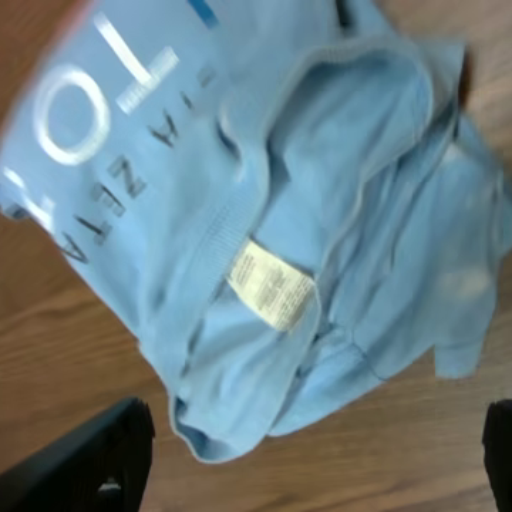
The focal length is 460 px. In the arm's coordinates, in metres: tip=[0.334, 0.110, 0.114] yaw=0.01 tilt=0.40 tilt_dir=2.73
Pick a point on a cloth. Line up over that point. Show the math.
Cloth: at (288, 141)
Spot straight below the gripper: (406, 282)
Error right in the picture ≈ -0.044 m
Error up in the picture ≈ 0.053 m
Picture right, in the arm's axes = (cos(yaw), sin(yaw)) = (cos(0.01), sin(0.01)) = (1.000, 0.010)
Picture up, in the arm's axes = (-sin(yaw), cos(yaw)) = (-0.010, 1.000)
Move = error right × picture right + error up × picture up = -0.044 × (1.000, 0.010) + 0.053 × (-0.010, 1.000) = (-0.045, 0.053) m
New position = tip + move = (0.334, 0.110) + (-0.045, 0.053) = (0.289, 0.163) m
Length of the move = √((-0.045)² + 0.053²) = 0.070 m
Lined up already (within 0.02 m)? 0.070 ≥ 0.02, so no
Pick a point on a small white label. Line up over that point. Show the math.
Small white label: at (272, 286)
Spot straight below the gripper: (406, 282)
Error right in the picture ≈ -0.049 m
Error up in the picture ≈ -0.002 m
Picture right, in the arm's axes = (cos(yaw), sin(yaw)) = (cos(0.01), sin(0.01)) = (1.000, 0.010)
Picture up, in the arm's axes = (-sin(yaw), cos(yaw)) = (-0.010, 1.000)
Move = error right × picture right + error up × picture up = -0.049 × (1.000, 0.010) + (-0.002) × (-0.010, 1.000) = (-0.049, -0.002) m
New position = tip + move = (0.334, 0.110) + (-0.049, -0.002) = (0.285, 0.108) m
Length of the move = √((-0.049)² + (-0.002)²) = 0.049 m
Lined up already (within 0.02 m)? 0.049 ≥ 0.02, so no
